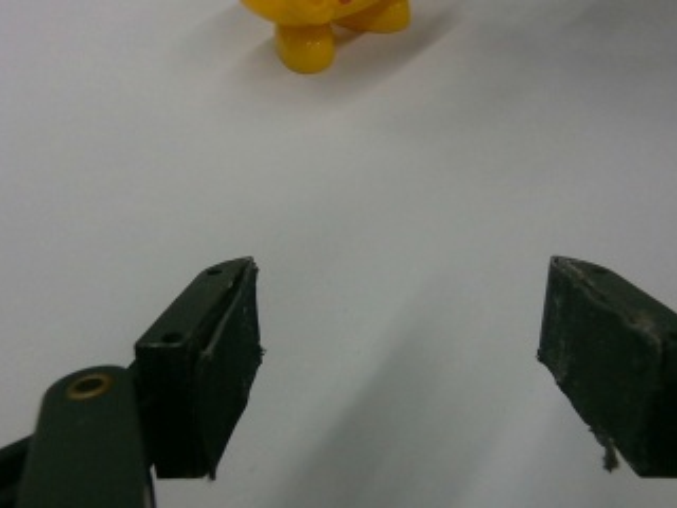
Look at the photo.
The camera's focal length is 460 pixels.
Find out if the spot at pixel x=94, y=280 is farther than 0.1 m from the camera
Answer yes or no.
yes
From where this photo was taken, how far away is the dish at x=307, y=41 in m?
0.247
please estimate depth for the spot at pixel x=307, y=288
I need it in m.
0.178
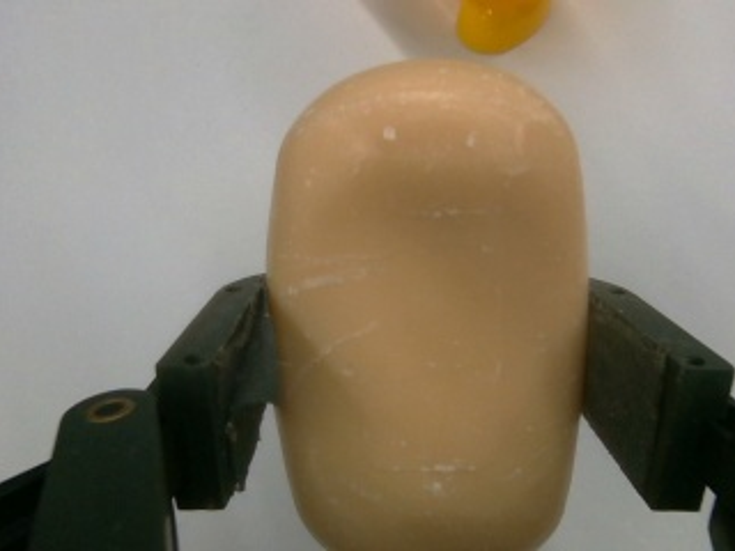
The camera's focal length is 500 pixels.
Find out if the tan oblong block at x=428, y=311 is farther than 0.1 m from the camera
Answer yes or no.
no
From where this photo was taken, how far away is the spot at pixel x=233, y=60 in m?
0.208
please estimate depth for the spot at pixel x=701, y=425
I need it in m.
0.066
